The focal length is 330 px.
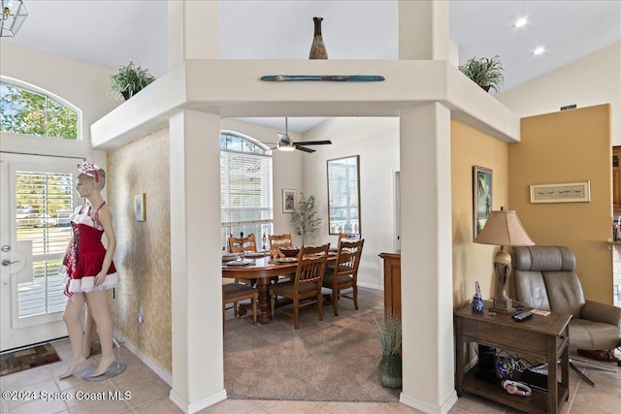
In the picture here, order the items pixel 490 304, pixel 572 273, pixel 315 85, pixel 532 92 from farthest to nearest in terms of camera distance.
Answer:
pixel 532 92, pixel 572 273, pixel 490 304, pixel 315 85

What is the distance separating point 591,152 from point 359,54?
2.86 meters

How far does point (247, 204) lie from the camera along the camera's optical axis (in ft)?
20.5

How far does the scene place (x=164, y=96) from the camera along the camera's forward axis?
237 centimetres

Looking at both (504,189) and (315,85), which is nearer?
(315,85)

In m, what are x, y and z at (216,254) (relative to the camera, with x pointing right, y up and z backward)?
(-0.69, -0.35, -2.44)

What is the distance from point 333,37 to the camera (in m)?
3.92

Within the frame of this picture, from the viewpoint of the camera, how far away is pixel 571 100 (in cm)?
545

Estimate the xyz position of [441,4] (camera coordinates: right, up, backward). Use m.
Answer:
(0.92, 1.42, -2.32)

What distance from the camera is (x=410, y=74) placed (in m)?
2.21

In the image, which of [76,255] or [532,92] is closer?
[76,255]

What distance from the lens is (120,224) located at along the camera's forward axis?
3.52 meters

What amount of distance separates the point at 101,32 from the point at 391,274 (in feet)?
12.1

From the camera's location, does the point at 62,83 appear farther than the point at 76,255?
Yes

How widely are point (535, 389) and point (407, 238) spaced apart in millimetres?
1456

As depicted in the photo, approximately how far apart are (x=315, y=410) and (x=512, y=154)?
3413 millimetres

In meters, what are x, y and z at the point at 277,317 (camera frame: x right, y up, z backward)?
(-0.43, -1.46, -4.35)

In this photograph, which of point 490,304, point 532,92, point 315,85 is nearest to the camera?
point 315,85

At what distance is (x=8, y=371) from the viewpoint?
292 cm

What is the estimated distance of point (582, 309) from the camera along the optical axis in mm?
3037

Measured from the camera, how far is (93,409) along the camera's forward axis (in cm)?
239

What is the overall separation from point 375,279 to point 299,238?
1.86 m

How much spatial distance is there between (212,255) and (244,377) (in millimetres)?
1181
